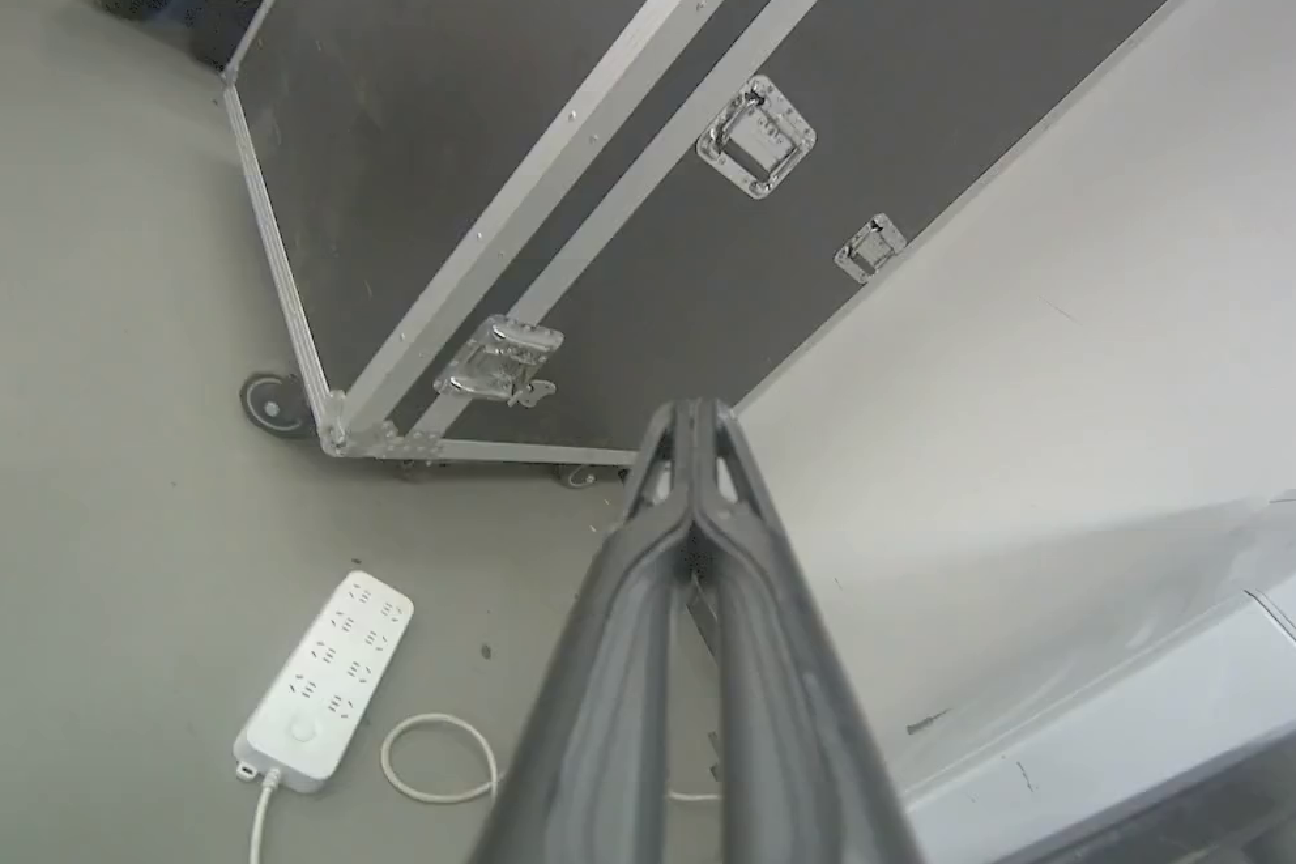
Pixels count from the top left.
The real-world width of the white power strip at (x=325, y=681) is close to 10.1 centimeters.
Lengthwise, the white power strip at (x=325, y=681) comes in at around 25.1 centimeters.
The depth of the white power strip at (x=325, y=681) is 70.3 centimeters.
